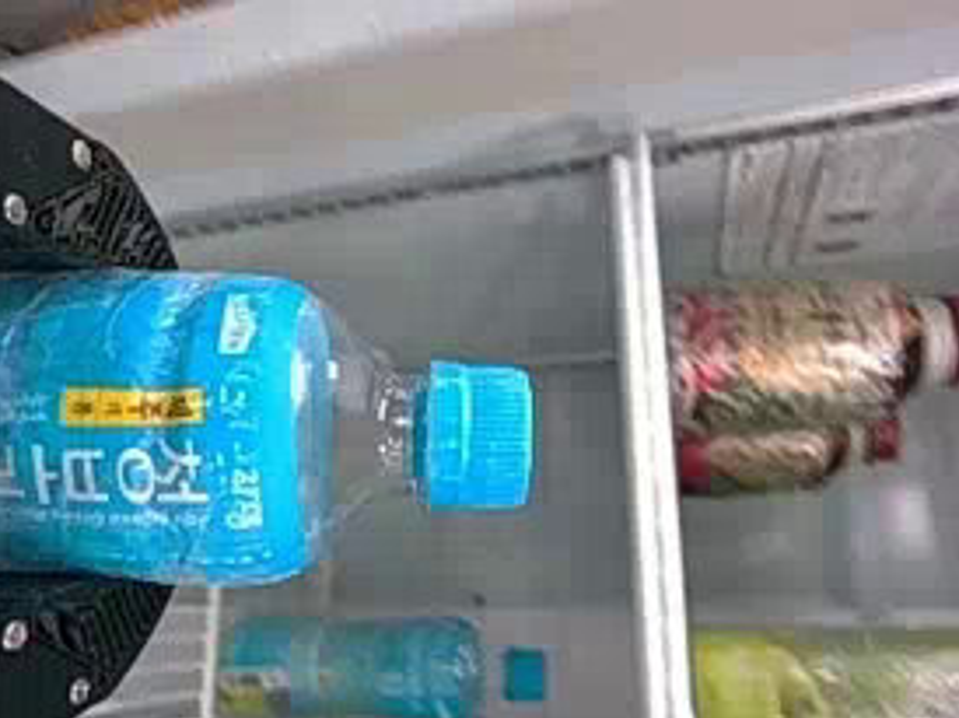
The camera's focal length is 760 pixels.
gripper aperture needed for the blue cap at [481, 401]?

2.2 centimeters

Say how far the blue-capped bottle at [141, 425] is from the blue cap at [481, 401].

6.7 centimeters

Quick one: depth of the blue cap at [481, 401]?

16.0 centimeters

